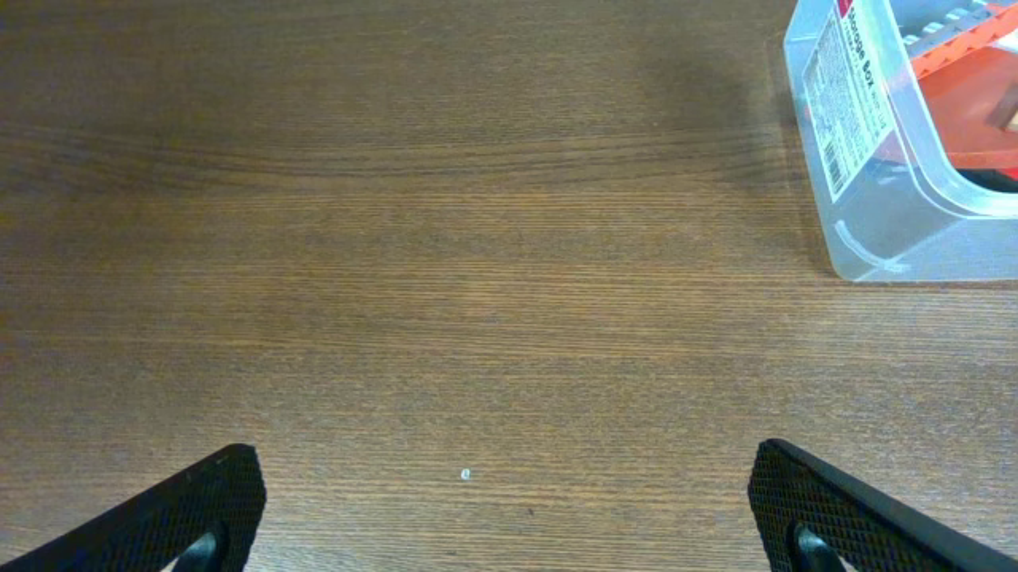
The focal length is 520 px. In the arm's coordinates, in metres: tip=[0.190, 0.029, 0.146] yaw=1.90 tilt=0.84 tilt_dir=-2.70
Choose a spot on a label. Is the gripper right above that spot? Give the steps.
Label: pixel (850, 108)
Spot straight below the gripper: (550, 482)
Offset right in the image ≈ 0.136 m
Offset up in the image ≈ 0.151 m
Image right, in the arm's axes = (cos(yaw), sin(yaw)) = (cos(1.90), sin(1.90)) = (-0.323, 0.946)
Image up, in the arm's axes = (-sin(yaw), cos(yaw)) = (-0.946, -0.323)
Move = offset right * image right + offset up * image up = 0.136 * (-0.323, 0.946) + 0.151 * (-0.946, -0.323) = (-0.187, 0.080) m
New position = tip + move = (0.190, 0.029) + (-0.187, 0.080) = (0.003, 0.109) m
Length of the move = sqrt((-0.187)^2 + 0.080^2) = 0.203 m
Lined up (within 0.02 m)? 0.203 >= 0.02, so no
